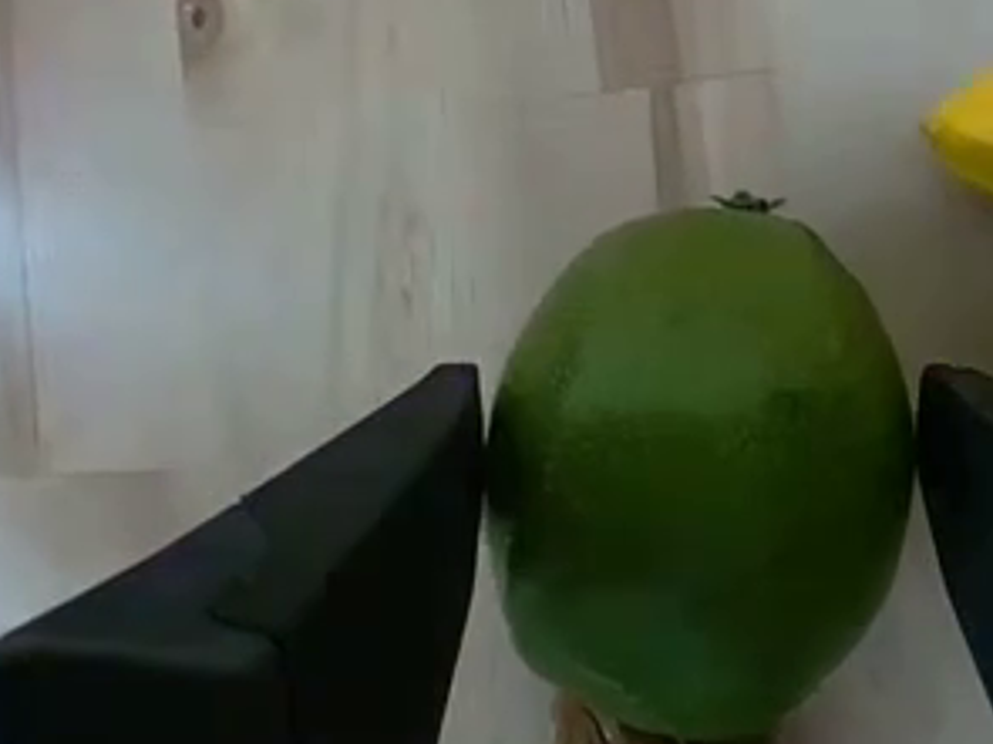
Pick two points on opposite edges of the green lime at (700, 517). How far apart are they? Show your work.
Physical span ≈ 5.1 cm
Edge pixels: (700, 210), (700, 738)
Span in pixels = 738 − 210 = 528 px
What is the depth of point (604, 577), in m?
0.097
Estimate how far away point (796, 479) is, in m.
0.096
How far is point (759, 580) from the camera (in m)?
0.096
